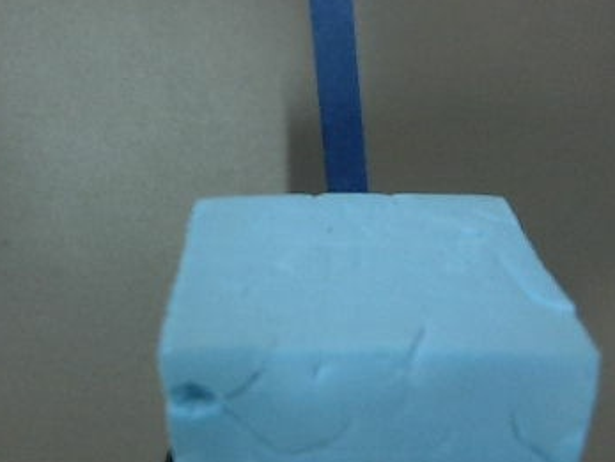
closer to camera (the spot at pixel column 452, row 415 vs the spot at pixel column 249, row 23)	the spot at pixel column 452, row 415
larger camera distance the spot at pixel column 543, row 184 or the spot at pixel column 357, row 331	the spot at pixel column 543, row 184
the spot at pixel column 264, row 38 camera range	18.9 cm
